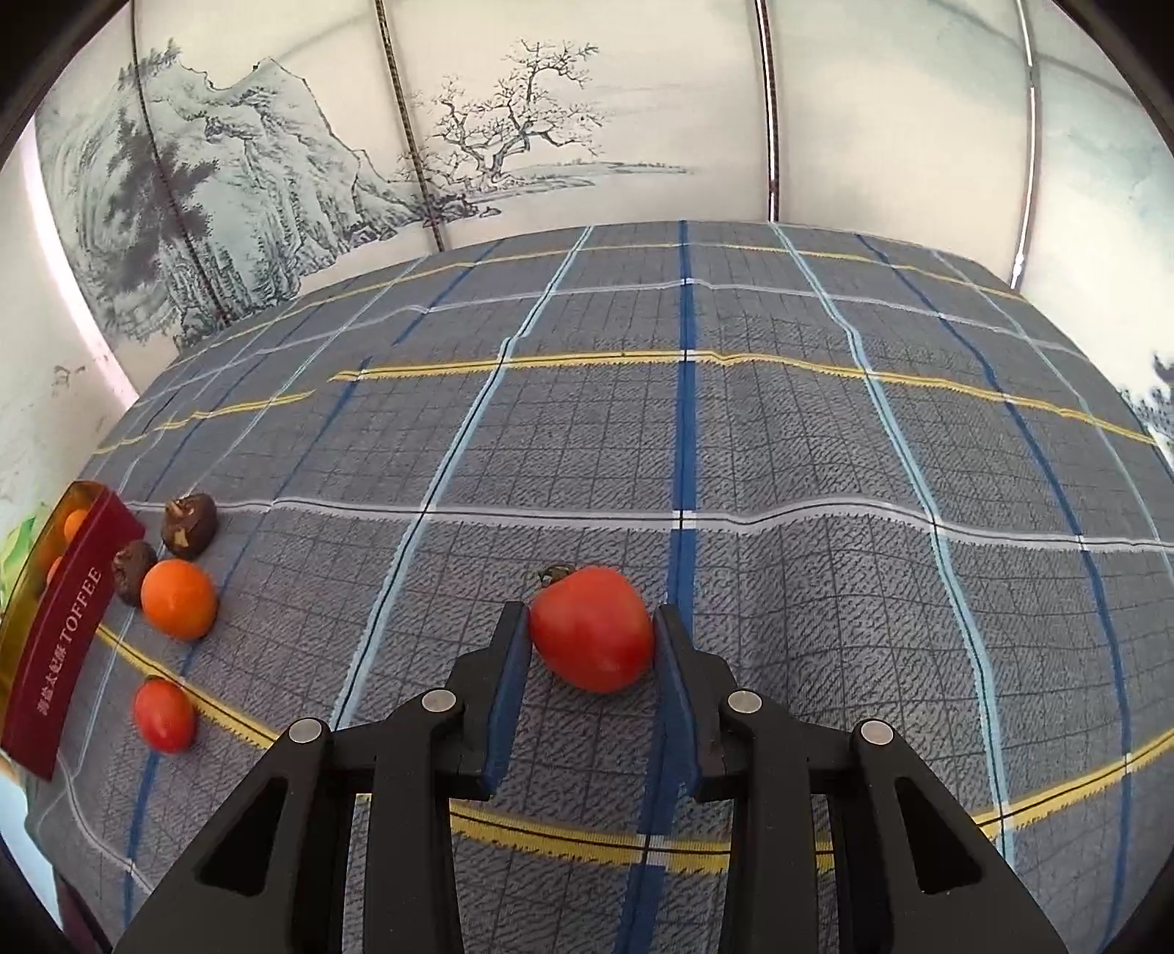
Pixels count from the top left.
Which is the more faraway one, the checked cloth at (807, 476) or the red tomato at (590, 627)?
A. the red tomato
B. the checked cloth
B. the checked cloth
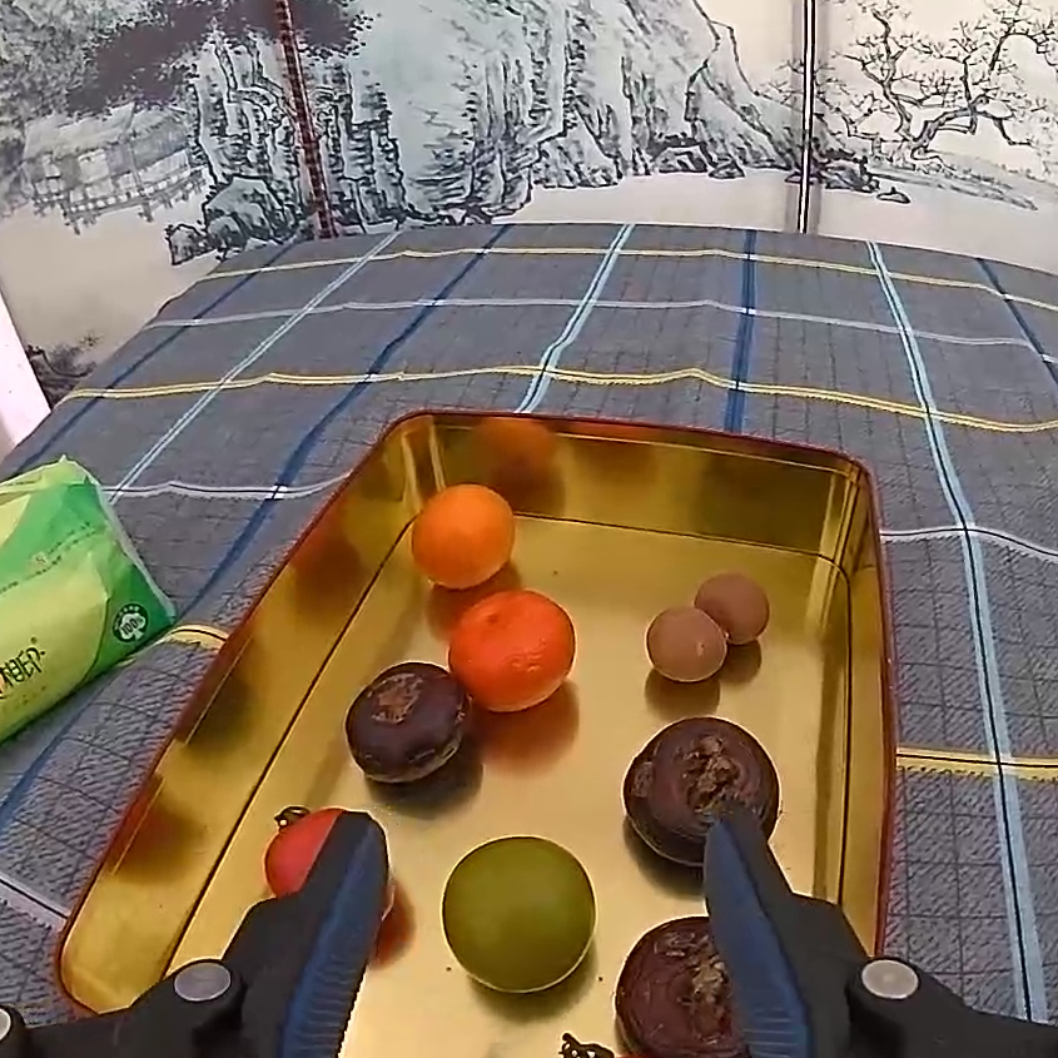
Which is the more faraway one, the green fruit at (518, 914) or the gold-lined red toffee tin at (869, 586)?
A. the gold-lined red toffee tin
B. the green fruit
A. the gold-lined red toffee tin
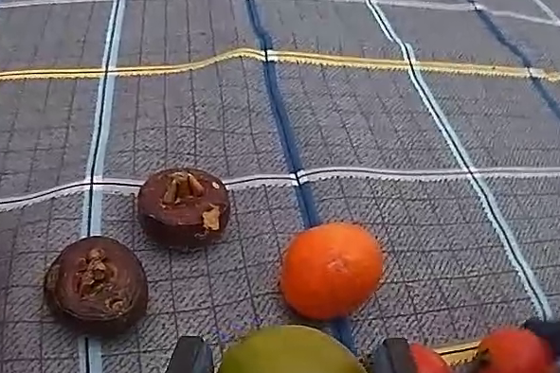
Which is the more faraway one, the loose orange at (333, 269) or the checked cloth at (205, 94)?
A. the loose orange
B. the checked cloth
B. the checked cloth
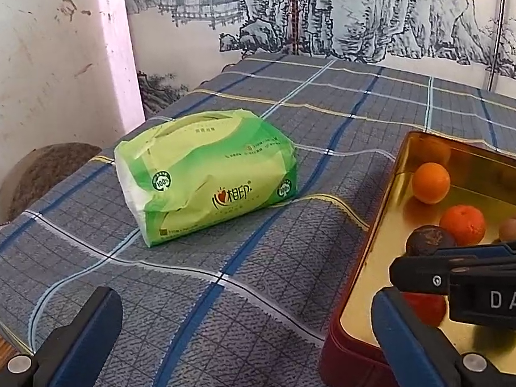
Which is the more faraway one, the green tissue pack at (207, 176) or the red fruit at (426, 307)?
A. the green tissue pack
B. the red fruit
A. the green tissue pack
